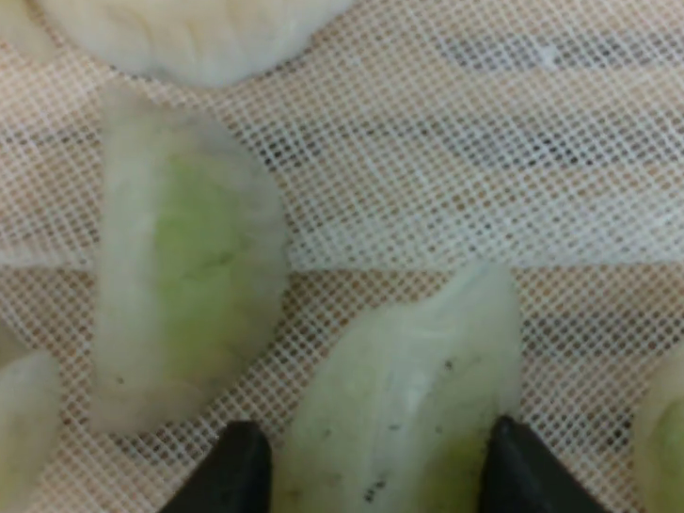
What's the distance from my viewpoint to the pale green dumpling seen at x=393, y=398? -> About 10.6 centimeters.
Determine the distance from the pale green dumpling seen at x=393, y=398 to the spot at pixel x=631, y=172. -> About 5.1 centimeters.
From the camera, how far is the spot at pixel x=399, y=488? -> About 10.5 centimeters.
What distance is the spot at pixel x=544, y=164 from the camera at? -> About 12.6 centimeters.
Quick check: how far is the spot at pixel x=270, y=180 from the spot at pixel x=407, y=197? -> About 2.0 centimeters.
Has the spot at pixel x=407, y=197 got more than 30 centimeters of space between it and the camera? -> No.
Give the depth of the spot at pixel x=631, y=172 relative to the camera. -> About 12.5 centimeters.
